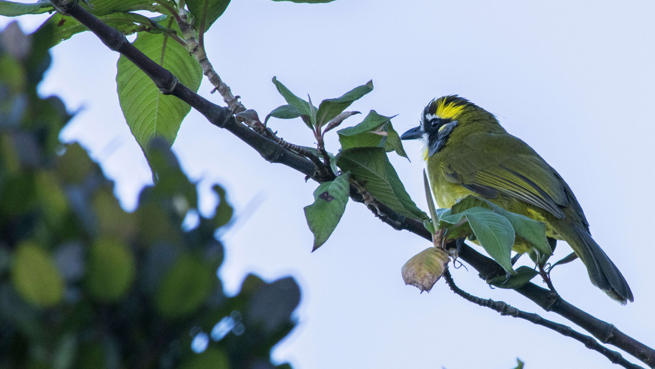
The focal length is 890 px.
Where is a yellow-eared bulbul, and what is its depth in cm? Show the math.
Location: (508, 181)
Edge pixels: (423, 111), (631, 291)
Span in the image = √((631 − 423)² + (291 − 111)²) = 275 px
True span ≈ 18.0 cm
Distance from the camera = focal length × true span / span in the image = 890 × 18.0 / 275 = 58.3 cm
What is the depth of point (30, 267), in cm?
21.8
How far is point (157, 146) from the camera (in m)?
0.23
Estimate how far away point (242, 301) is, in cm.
23.2
